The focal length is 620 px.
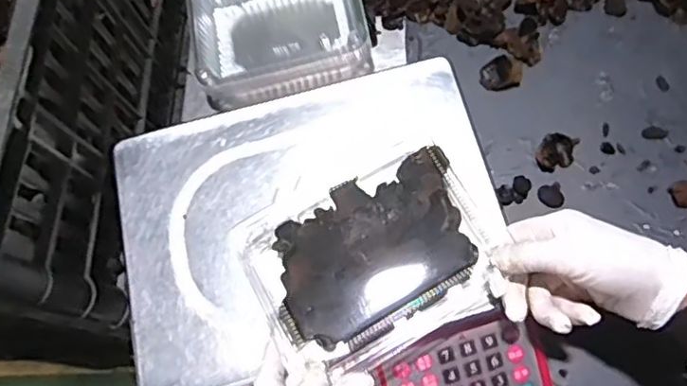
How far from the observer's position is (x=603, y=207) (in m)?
0.583

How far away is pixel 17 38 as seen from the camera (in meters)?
0.422

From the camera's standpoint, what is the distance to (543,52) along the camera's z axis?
25.10 inches

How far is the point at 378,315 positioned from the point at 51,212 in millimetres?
243

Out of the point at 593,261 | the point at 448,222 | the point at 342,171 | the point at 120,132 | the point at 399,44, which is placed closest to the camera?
the point at 593,261

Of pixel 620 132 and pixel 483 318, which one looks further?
pixel 620 132

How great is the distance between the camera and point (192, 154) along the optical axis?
21.12 inches

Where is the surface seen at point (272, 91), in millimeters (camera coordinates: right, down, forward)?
(-73, -108, 664)

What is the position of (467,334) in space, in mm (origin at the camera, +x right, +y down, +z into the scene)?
(100, 112, 497)

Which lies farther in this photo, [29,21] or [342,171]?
[342,171]

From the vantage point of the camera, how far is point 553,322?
419 mm

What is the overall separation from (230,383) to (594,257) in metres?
0.276

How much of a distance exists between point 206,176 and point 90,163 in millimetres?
91

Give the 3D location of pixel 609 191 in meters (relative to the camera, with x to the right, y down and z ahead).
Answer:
(0.261, -0.001, 0.586)

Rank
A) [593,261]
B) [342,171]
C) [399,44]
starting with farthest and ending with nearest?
[399,44], [342,171], [593,261]

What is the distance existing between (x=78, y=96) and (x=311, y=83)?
233mm

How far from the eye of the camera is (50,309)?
1.552ft

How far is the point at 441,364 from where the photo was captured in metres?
0.501

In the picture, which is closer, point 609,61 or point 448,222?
point 448,222

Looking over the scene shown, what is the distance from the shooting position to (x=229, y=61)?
65.9 centimetres

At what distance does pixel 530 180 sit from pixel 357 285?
9.58 inches

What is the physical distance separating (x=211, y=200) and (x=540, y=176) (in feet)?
1.022

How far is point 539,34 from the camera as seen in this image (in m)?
0.647
